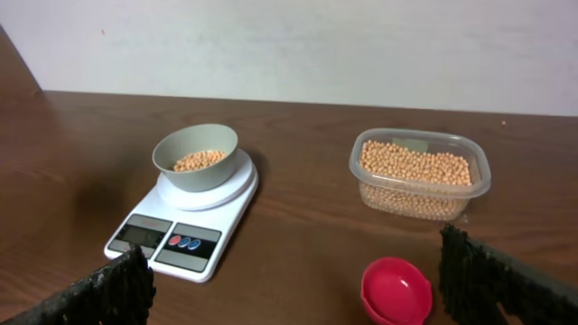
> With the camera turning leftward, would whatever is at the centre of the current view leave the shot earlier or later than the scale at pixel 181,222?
Earlier.
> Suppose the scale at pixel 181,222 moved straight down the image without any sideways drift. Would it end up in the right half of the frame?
No.
